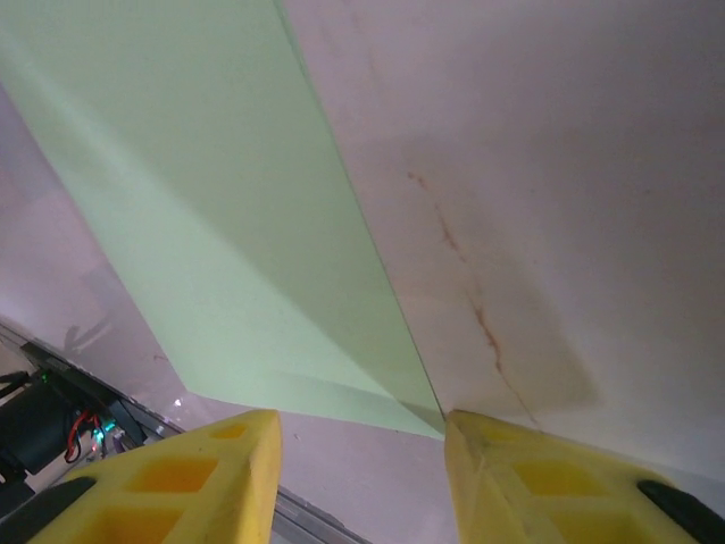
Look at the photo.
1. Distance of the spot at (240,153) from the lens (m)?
0.082m
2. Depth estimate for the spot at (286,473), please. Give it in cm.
18.3cm
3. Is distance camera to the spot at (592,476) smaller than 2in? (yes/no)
No
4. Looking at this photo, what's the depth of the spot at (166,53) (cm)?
7.8cm
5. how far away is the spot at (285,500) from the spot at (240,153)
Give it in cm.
17.7cm
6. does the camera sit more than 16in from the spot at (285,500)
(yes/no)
No
